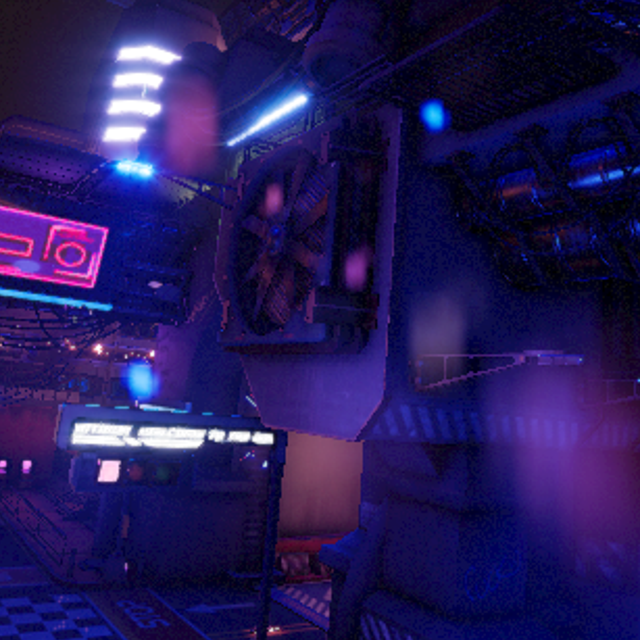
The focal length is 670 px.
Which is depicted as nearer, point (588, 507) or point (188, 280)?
point (588, 507)

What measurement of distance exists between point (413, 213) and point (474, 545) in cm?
662

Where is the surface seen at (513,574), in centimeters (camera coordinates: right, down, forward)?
(387, 495, 1431)

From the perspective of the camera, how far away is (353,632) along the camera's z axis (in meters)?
16.3

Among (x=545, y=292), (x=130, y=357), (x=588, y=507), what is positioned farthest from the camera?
(x=130, y=357)

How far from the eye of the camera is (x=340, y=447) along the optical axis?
120ft

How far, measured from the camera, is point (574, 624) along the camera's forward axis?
15.9 meters

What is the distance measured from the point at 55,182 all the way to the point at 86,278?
4.28 metres

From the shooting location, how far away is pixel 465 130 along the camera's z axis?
10.9 metres

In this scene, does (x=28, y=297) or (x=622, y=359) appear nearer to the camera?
(x=622, y=359)

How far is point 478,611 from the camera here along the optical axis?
45.0 ft

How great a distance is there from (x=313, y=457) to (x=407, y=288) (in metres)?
24.8

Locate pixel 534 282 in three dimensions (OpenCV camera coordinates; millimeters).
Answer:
(4133, -817, 12966)

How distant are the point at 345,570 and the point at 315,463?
16934 millimetres

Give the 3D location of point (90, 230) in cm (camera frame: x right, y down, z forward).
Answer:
(-977, -397, 2792)

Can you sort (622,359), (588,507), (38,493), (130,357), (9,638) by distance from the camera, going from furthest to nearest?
1. (130,357)
2. (38,493)
3. (9,638)
4. (588,507)
5. (622,359)

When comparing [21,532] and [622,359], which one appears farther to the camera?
[21,532]

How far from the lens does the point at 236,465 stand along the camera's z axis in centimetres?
3161

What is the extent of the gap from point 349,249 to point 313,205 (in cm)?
172

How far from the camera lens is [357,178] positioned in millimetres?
11731

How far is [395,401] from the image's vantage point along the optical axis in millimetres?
11451

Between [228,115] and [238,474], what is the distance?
55.2 ft

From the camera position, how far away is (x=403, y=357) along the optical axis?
37.8ft
